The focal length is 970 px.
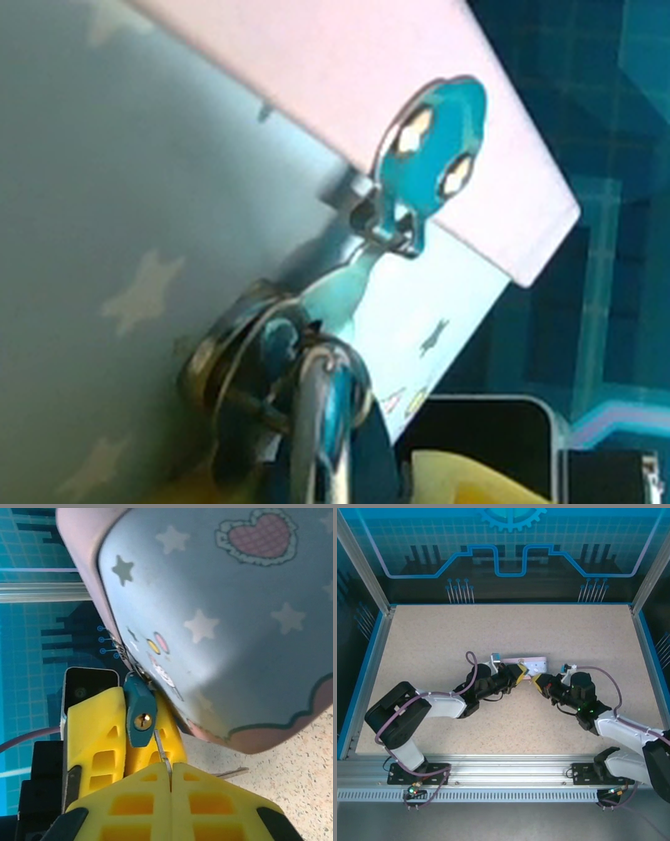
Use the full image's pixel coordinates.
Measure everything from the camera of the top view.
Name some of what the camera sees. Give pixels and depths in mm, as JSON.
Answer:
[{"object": "padlock", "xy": [306, 401], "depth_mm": 77}, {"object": "small hasp", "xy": [425, 144], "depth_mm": 88}]

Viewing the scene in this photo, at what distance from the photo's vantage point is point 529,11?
26.31 inches

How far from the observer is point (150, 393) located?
0.07m

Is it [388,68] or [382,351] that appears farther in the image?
[382,351]

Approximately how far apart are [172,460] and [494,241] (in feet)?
0.18

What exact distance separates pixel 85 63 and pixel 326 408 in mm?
36

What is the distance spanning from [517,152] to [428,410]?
0.404ft

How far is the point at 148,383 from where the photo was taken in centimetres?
7.4

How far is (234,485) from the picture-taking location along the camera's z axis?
8.4 cm

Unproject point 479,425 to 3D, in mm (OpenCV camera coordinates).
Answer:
(32, 38, 219)

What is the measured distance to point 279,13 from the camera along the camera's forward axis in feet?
0.20

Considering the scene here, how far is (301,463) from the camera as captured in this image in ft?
0.25

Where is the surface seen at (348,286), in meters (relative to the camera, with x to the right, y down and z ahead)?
(0.001, 0.003, 0.094)

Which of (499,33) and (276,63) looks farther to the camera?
(499,33)

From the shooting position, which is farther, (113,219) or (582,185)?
(582,185)

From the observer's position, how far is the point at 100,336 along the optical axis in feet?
0.22

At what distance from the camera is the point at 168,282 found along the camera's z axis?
0.07m
